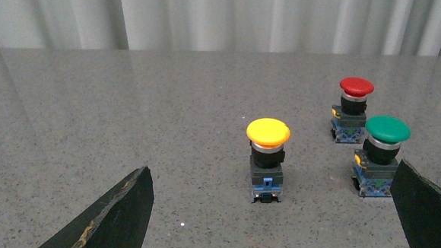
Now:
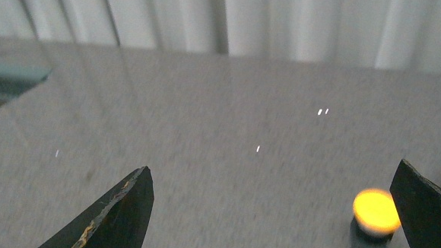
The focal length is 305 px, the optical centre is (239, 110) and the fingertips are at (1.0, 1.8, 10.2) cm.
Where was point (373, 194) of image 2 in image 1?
[264, 119]
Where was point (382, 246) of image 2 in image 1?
[277, 167]
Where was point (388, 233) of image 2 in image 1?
[280, 147]
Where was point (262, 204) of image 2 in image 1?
[166, 164]
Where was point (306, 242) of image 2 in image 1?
[211, 188]
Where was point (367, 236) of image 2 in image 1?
[262, 159]
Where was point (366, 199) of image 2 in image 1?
[258, 123]
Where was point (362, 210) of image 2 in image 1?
[254, 132]
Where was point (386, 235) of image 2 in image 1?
[279, 150]
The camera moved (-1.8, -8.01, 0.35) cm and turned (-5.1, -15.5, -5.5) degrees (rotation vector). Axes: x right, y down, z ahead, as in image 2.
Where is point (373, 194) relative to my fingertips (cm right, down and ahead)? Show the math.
In image 1: (264, 119)
Lens distortion: small
Corrected for the turn = (264, 119) rotated by (5.1, 15.5, 5.5) degrees = (351, 98)
Parallax in y = 98 - 194 = -96 px
Pixels from centre = 98 - 110 = -12 px
Depth = (focal length · move down - pixels from centre · move ahead) / parallax = (305 · (-8.01) - (-12) · 0.35) / (-96) = (-2443.05 - (-4.2)) / (-96) = -2438.85 / (-96) = 25.4 cm
Right of the camera = (x - centre x) · depth / focal length = (373 - 239) · 25.4 / 305 = 11.2 cm
Down from the camera = (y - centre y) · depth / focal length = (194 - 110) · 25.4 / 305 = 7.0 cm
Offset = (right, down, depth) - fingertips = (11.2, 7.0, 25.4) - (1.0, 1.8, 10.2) = (10.2, 5.2, 15.2) cm
Between the fingers? no
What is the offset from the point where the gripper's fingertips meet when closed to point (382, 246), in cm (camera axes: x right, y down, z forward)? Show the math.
In image 1: (277, 167)
Lens distortion: small
Corrected for the turn = (277, 167) rotated by (5.1, 15.5, 5.5) degrees = (360, 150)
Parallax in y = 150 - 246 = -96 px
Pixels from centre = 150 - 110 = 40 px
Depth = (focal length · move down - pixels from centre · move ahead) / parallax = (305 · (-8.01) - 40 · 0.35) / (-96) = (-2443.05 - 14) / (-96) = -2457.05 / (-96) = 25.6 cm
Right of the camera = (x - centre x) · depth / focal length = (382 - 239) · 25.6 / 305 = 12.0 cm
Down from the camera = (y - centre y) · depth / focal length = (246 - 110) · 25.6 / 305 = 11.4 cm
Offset = (right, down, depth) - fingertips = (12.0, 11.4, 25.6) - (1.0, 1.8, 10.2) = (11.0, 9.6, 15.4) cm
Between the fingers? no
